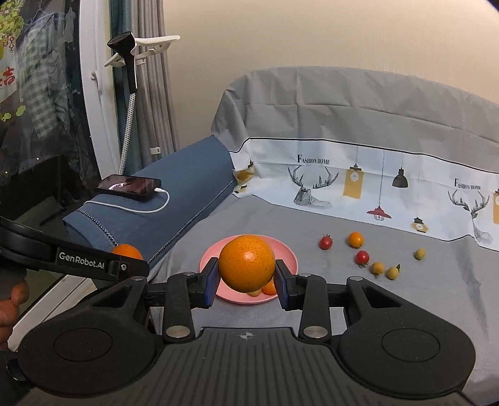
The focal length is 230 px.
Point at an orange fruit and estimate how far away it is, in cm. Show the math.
Location: (246, 259)
Endpoints: (224, 281), (269, 245)
Size in pixels = √((269 − 224)² + (281 − 245)²) = 58 px
Physical size ≈ 3.3 cm
Depth = focal length × physical size / size in pixels = 230 × 3.3 / 58 = 13.1 cm
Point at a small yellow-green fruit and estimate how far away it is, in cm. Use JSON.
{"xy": [420, 254], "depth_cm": 45.0}
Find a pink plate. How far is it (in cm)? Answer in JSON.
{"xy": [283, 253], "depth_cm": 50.8}
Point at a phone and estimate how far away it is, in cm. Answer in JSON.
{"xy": [137, 188], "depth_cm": 47.0}
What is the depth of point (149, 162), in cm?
100.7
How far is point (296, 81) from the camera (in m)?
0.727
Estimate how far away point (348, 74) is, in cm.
65.9
